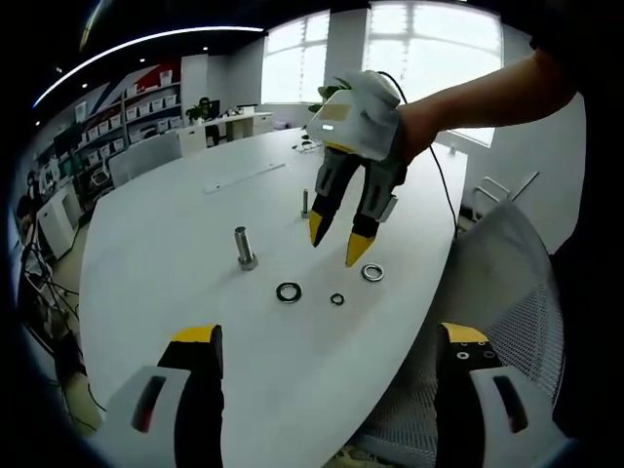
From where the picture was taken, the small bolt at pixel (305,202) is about 0.41 metres away.
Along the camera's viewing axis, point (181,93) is 2.48 metres out.
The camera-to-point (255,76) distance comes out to 2.91 metres.
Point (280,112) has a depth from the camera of 3.13 metres.
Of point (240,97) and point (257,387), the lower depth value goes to point (257,387).
